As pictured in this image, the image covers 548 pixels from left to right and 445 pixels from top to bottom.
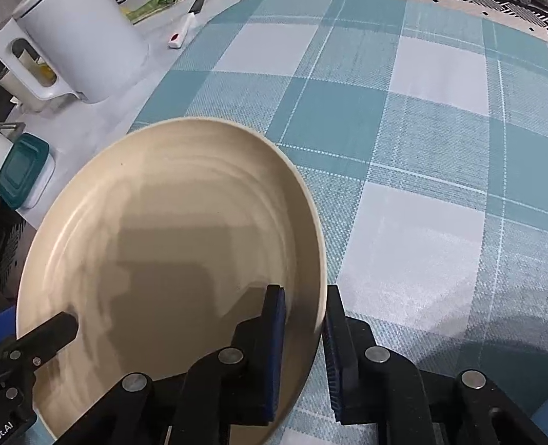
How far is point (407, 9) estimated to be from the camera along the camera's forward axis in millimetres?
229

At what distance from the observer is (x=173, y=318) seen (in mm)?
165

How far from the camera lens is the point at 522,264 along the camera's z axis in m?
0.139

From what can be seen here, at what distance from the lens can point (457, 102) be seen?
0.184 m

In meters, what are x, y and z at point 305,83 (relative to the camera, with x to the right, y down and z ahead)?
(0.022, -0.104, 0.218)

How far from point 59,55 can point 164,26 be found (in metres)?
0.205

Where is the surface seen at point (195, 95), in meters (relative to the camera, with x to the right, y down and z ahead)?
(-0.066, -0.104, 0.241)

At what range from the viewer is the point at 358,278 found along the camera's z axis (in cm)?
16.2

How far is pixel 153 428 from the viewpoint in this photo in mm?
64

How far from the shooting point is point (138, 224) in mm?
187

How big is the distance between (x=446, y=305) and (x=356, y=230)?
0.065 metres

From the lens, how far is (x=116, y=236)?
0.189 metres

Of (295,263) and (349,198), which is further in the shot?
(349,198)

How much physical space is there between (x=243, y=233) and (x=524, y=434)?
0.150m

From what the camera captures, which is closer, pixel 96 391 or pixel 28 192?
pixel 96 391

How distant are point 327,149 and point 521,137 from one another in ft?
0.459

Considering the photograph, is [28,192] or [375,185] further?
[28,192]

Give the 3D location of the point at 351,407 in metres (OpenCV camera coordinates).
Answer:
(0.018, 0.046, 0.067)

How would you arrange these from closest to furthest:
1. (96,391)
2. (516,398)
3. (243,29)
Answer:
1. (516,398)
2. (96,391)
3. (243,29)

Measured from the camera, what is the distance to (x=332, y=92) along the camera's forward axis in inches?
8.25

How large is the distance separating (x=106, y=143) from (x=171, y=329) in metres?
0.321

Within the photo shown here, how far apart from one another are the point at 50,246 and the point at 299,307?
0.175 m

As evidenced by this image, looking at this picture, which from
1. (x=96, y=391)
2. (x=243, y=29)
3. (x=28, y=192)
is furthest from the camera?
(x=28, y=192)
